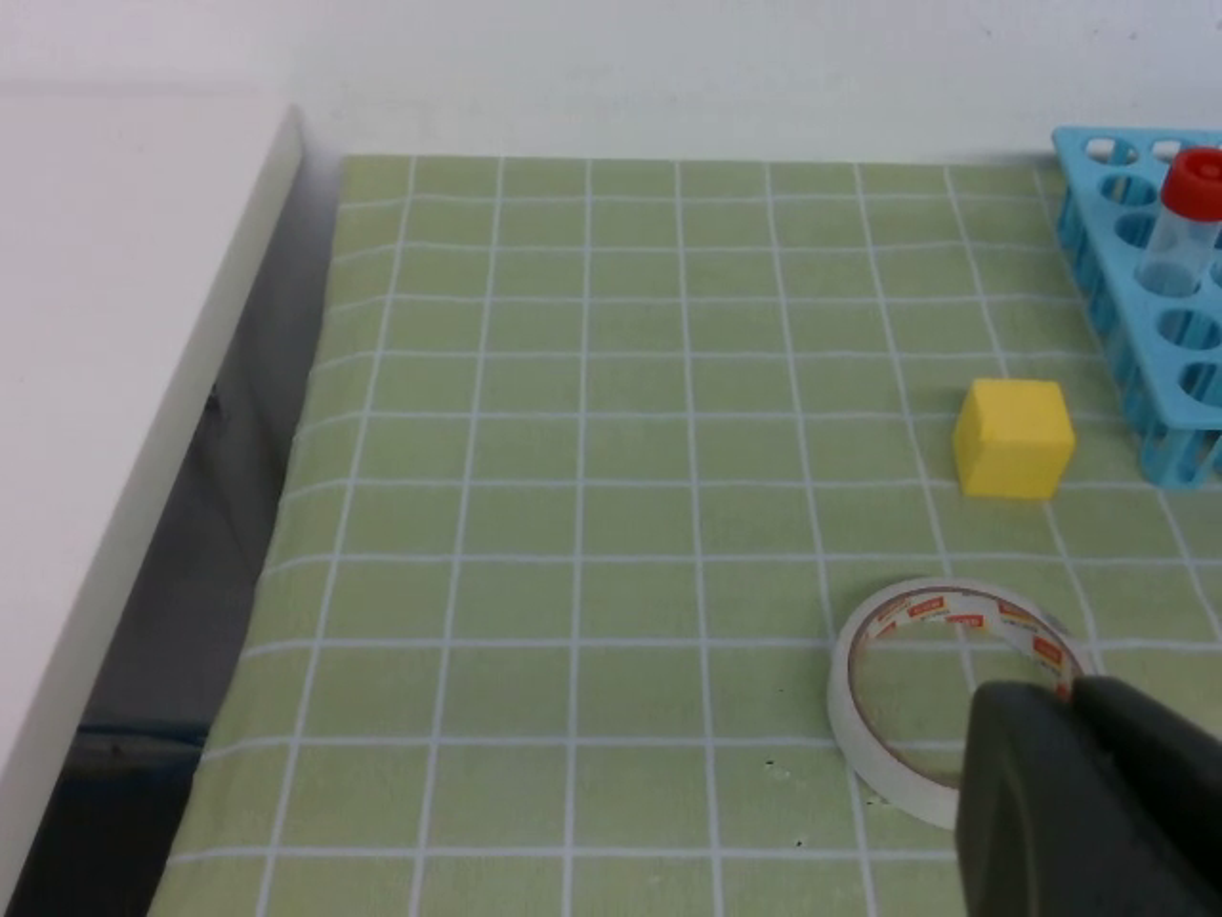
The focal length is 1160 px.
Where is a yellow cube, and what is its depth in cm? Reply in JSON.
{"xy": [1012, 430], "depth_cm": 49.3}
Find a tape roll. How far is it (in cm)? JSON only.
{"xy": [978, 606], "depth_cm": 45.9}
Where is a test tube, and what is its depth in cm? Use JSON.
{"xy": [1180, 253], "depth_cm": 51.6}
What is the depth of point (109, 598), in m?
0.451
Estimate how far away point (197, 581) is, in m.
0.959
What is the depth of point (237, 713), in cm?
44.7
